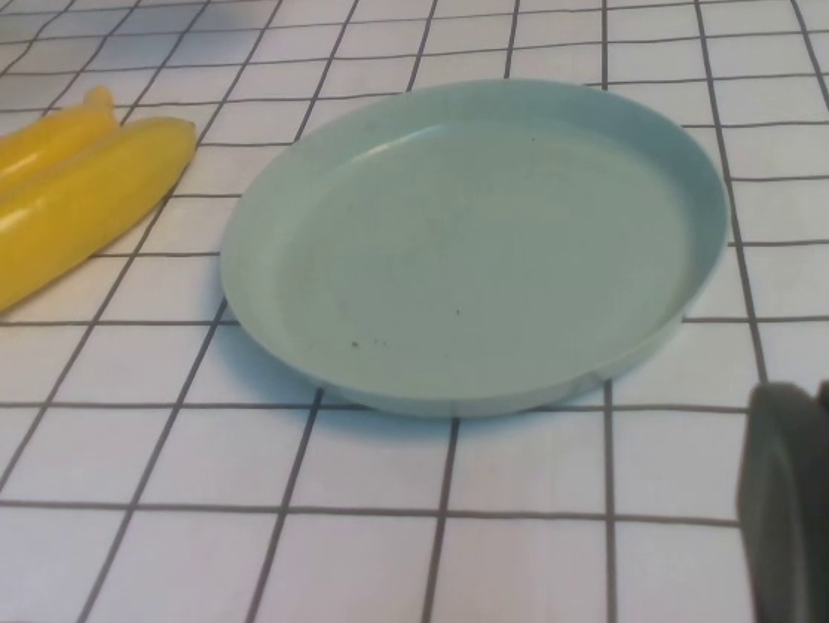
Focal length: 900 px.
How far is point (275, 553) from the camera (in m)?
0.26
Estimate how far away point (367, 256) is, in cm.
35.6
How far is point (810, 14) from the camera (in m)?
0.47
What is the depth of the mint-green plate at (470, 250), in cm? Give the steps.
Real size ≈ 18.4 cm
Opposite edges: (223, 248), (722, 248)
Apparent size = 722 − 223 = 499 px
Depth = focal length × real size / apparent size = 900 × 18.4 / 499 = 33.2 cm
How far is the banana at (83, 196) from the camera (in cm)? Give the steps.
Real size ≈ 3.6 cm
Opposite edges: (62, 162), (111, 240)
Apparent size = √((111 − 62)² + (240 − 162)²) = 92 px
Depth = focal length × real size / apparent size = 900 × 3.6 / 92 = 35.2 cm
